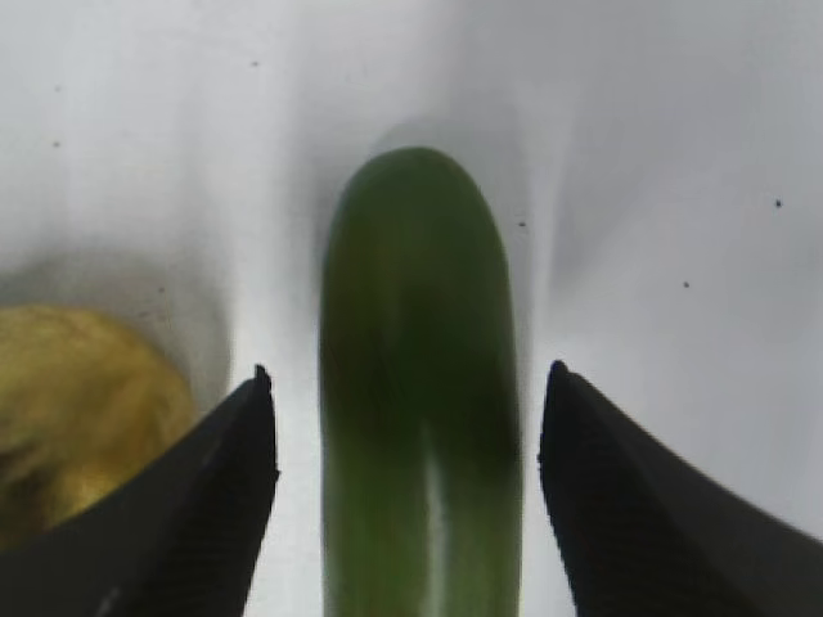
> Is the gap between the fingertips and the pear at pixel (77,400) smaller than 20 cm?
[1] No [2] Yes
2
